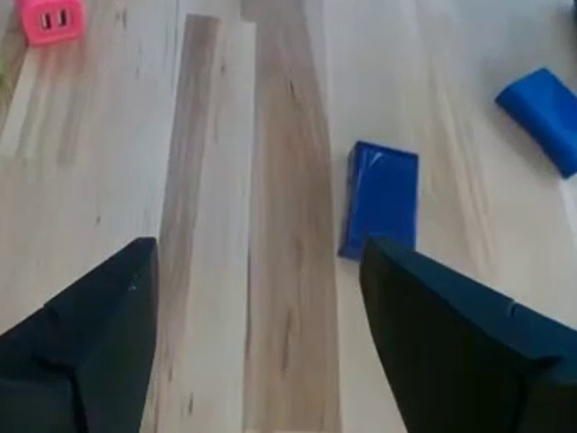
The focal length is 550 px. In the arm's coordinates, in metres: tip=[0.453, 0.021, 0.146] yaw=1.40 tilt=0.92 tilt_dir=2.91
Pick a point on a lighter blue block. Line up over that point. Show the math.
Lighter blue block: pixel (559, 123)
Spot straight below the gripper: (213, 390)
Offset right in the image ≈ 0.194 m
Offset up in the image ≈ 0.144 m
Image right, in the arm's axes = (cos(yaw), sin(yaw)) = (cos(1.40), sin(1.40)) = (0.170, 0.985)
Image up, in the arm's axes = (-sin(yaw), cos(yaw)) = (-0.985, 0.170)
Move = offset right · image right + offset up · image up = 0.194 · (0.170, 0.985) + 0.144 · (-0.985, 0.170) = (-0.109, 0.216) m
Target = tip + move = (0.453, 0.021) + (-0.109, 0.216) = (0.344, 0.237) m
Distance to move = √((-0.109)² + 0.216²) = 0.242 m
Lined up to begin with (within 0.02 m)? 0.242 ≥ 0.02, so no
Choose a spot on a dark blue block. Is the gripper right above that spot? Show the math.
Dark blue block: pixel (379, 198)
Spot straight below the gripper: (213, 390)
Offset right in the image ≈ 0.080 m
Offset up in the image ≈ 0.088 m
Image right, in the arm's axes = (cos(yaw), sin(yaw)) = (cos(1.40), sin(1.40)) = (0.170, 0.985)
Image up, in the arm's axes = (-sin(yaw), cos(yaw)) = (-0.985, 0.170)
Move = offset right · image right + offset up · image up = 0.080 · (0.170, 0.985) + 0.088 · (-0.985, 0.170) = (-0.073, 0.094) m
Target = tip + move = (0.453, 0.021) + (-0.073, 0.094) = (0.380, 0.115) m
Distance to move = √((-0.073)² + 0.094²) = 0.119 m
Lined up (within 0.02 m)? 0.119 ≥ 0.02, so no
